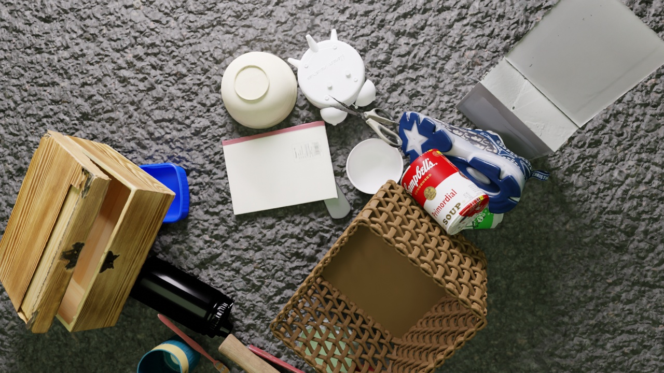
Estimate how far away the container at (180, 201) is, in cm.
92.4
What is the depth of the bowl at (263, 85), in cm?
90.5
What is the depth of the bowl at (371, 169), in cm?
89.6
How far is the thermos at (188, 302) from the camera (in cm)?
90.3
